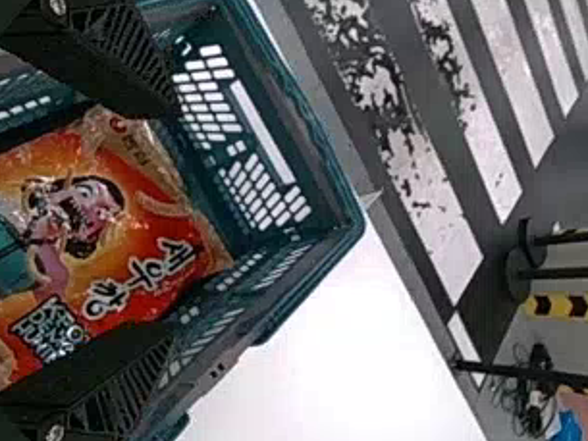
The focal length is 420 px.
Tell me the distance between the camera and the surface at (64, 336).
Its depth is about 0.300 meters.
Tell me the distance between the camera and the surface at (427, 312).
Its depth is about 1.832 meters.
Tell me the distance between the camera and the surface at (276, 95).
Its depth is about 0.291 meters.
Tell me the distance between the camera and the surface at (477, 415).
Its depth is about 1.980 meters.
Tell me the distance between the camera and the surface at (199, 233).
Its depth is about 0.363 meters.
